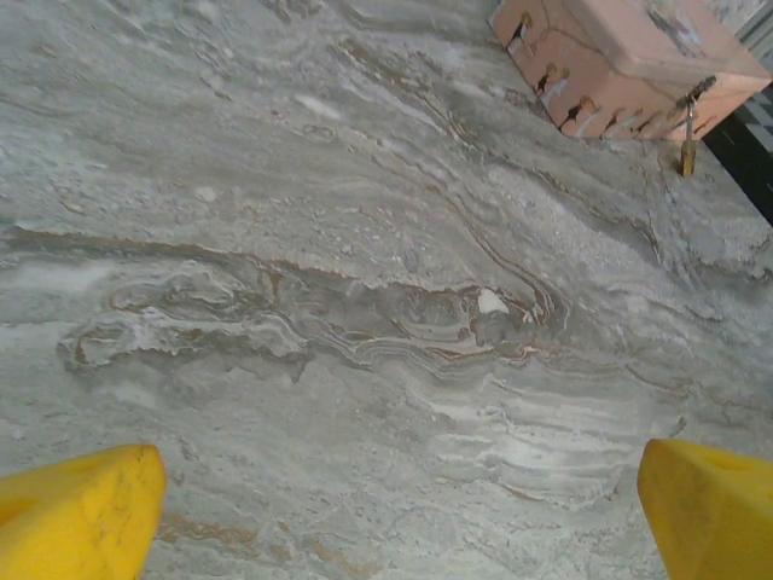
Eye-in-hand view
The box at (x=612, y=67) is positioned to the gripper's right.
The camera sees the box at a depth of 38.1cm.
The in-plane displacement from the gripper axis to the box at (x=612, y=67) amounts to 17.4cm right and 7.1cm up.
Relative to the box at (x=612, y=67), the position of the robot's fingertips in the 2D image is lower.
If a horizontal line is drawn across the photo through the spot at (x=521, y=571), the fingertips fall above it.
